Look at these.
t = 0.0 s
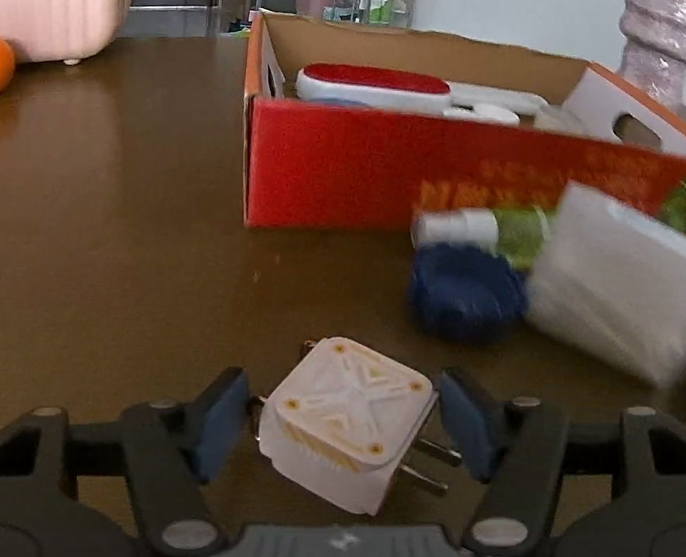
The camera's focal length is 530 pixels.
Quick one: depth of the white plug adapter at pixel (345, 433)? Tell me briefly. 5.0 in from the camera.
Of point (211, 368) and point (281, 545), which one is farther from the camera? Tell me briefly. It would be point (211, 368).
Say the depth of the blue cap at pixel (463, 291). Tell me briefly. Roughly 8.8 in.
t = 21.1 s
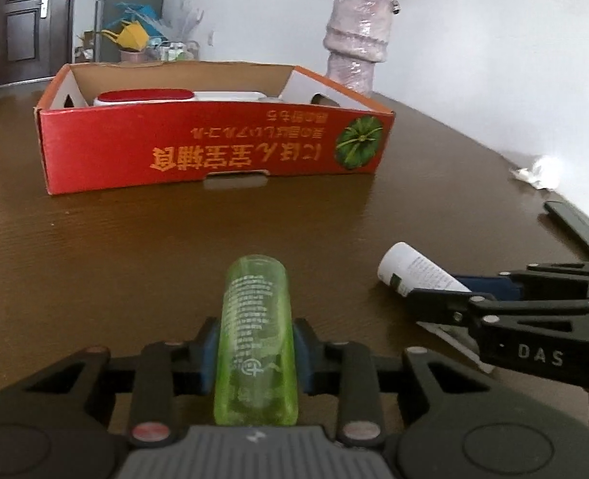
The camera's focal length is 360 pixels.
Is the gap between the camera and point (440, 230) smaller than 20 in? Yes
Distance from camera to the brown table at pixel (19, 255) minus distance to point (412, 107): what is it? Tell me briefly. Looks like -25.5 in.
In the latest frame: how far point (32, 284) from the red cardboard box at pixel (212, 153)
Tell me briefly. Around 6.7 in, point to point.
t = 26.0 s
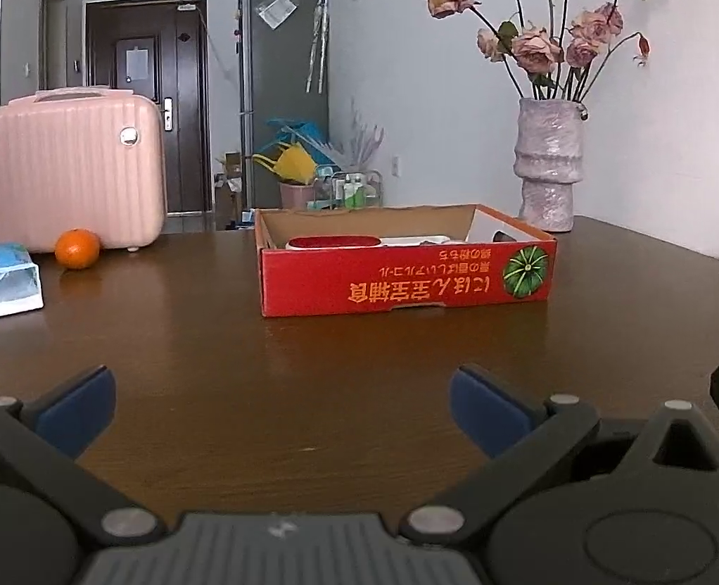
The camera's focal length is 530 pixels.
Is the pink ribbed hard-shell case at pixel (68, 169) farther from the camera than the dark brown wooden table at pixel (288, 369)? Yes
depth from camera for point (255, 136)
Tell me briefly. 126.4 in from the camera.
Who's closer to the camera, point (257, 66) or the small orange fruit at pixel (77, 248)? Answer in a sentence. The closer one is the small orange fruit at pixel (77, 248).
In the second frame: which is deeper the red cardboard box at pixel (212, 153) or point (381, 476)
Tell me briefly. Probably the red cardboard box at pixel (212, 153).
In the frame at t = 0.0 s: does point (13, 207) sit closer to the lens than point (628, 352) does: No
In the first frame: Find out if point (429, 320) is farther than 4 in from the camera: Yes
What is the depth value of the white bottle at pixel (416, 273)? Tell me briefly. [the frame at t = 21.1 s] 8.1 in, roughly.
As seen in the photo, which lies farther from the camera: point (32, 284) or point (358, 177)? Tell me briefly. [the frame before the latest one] Point (358, 177), by depth.
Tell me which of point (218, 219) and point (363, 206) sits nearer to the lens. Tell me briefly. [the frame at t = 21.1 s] The closer one is point (218, 219).
